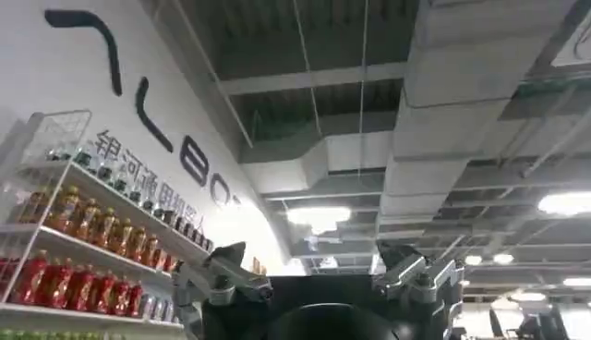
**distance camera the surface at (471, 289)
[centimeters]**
Approx. 678.5 cm.

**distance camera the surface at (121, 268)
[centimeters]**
Approx. 151.9 cm.

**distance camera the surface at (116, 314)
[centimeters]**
Approx. 131.9 cm.

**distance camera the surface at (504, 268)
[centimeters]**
Approx. 645.9 cm.

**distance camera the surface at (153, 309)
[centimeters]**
Approx. 162.6 cm.

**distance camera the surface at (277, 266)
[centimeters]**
Approx. 506.1 cm.

